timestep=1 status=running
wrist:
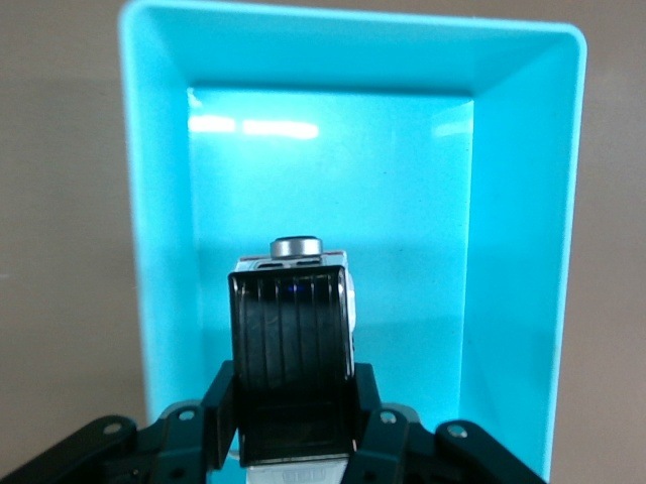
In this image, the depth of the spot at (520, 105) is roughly 25.4 cm.
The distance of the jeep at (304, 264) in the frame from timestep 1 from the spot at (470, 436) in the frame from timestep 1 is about 8.0 cm.
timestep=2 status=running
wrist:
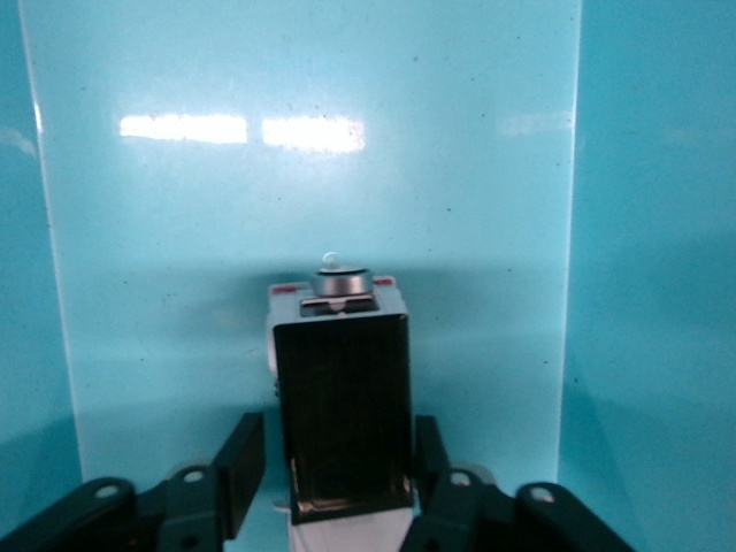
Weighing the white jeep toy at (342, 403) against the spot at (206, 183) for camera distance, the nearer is the white jeep toy at (342, 403).
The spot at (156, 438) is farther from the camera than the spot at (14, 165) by 3.5 cm.
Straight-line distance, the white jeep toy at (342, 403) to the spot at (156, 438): 8.9 cm.
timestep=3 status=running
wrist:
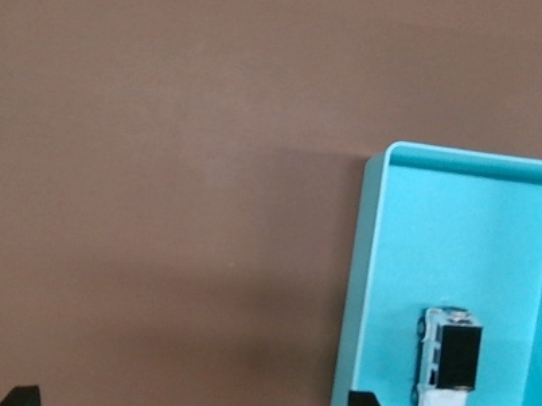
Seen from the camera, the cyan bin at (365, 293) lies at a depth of 49.9 cm.
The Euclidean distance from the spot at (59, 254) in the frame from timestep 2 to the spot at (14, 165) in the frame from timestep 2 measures 3.3 cm.
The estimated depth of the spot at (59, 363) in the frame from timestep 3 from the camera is 56.1 cm.
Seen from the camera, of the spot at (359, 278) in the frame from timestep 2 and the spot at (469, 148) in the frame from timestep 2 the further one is the spot at (469, 148) in the frame from timestep 2.
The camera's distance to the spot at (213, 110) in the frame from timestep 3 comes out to 56.7 cm.
